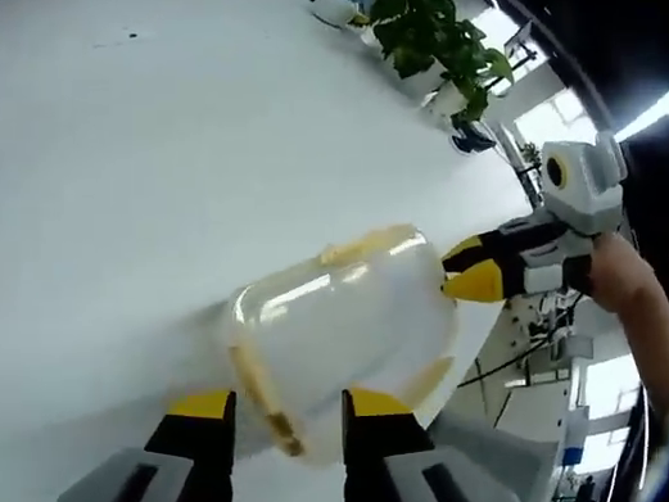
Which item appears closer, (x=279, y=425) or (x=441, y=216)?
(x=279, y=425)

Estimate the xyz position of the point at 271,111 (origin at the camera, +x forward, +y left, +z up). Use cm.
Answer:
(27.0, 6.6, 15.7)

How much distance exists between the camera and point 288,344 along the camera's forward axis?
182 millimetres

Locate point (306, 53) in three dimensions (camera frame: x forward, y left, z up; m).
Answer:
(0.376, 0.037, 0.340)

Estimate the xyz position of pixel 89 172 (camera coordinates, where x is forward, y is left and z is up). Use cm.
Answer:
(13.8, 18.3, 6.4)

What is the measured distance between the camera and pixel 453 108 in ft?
1.77

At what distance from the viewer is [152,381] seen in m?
0.13

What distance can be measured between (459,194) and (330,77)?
1.058 feet

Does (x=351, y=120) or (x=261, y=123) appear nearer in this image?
(x=261, y=123)

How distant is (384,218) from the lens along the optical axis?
31.4 centimetres

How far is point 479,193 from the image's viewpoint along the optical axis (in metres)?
0.60

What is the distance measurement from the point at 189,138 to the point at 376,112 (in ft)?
1.07

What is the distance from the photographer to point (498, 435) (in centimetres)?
21.6

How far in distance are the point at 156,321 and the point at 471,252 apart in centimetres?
25.0

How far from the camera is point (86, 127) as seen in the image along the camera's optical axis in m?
0.14

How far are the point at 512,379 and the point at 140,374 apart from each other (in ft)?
10.42

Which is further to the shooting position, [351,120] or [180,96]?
[351,120]

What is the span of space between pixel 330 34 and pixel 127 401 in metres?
0.72

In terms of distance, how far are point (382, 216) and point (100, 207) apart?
0.919ft

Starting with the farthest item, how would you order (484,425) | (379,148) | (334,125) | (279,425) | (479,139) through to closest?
(479,139) > (379,148) > (334,125) > (484,425) > (279,425)

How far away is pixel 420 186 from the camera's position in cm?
40.1

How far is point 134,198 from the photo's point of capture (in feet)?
0.52

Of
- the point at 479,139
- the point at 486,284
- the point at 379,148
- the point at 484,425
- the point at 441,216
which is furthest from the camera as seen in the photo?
the point at 479,139
